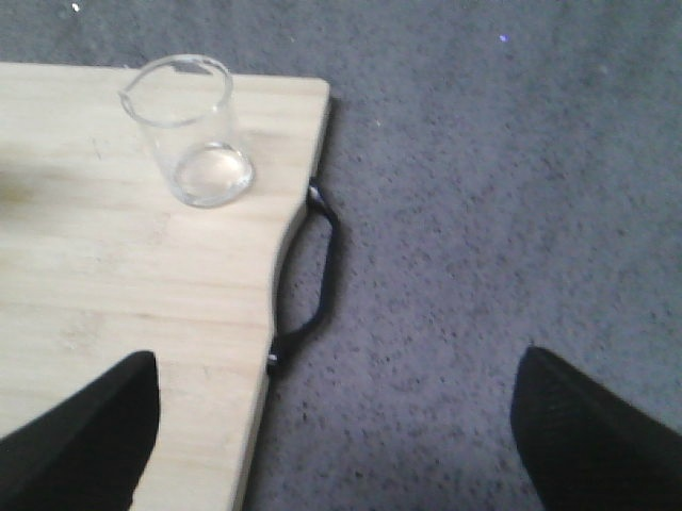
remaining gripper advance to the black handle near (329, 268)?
Approx. 13.4 centimeters

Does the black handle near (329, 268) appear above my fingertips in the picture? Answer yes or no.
Yes

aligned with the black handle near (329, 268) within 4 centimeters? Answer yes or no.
Yes

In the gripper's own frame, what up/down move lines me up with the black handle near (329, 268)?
Down: 2.9 centimeters

